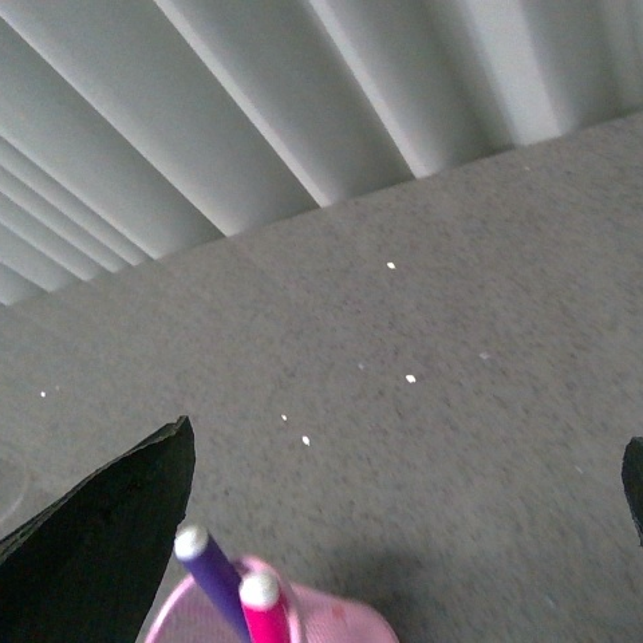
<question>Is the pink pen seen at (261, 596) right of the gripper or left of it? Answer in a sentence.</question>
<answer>To center on the pink pen seen at (261, 596), the arm must translate left.</answer>
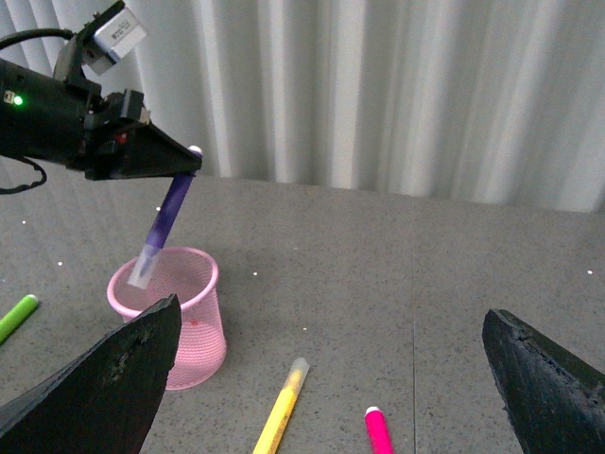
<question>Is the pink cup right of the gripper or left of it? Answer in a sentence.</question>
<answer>To center on the pink cup, the arm must translate left.</answer>
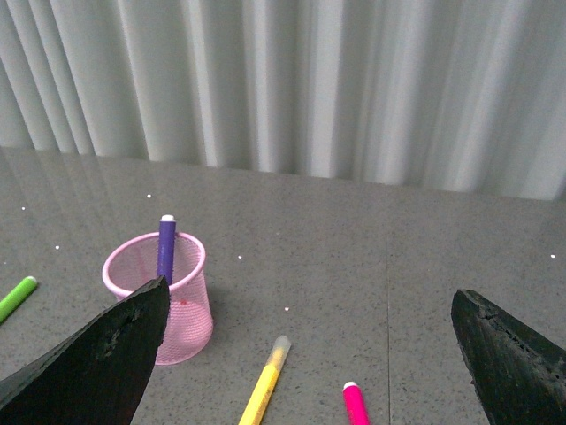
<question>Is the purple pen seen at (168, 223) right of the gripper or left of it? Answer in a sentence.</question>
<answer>To center on the purple pen seen at (168, 223), the arm must translate left.</answer>
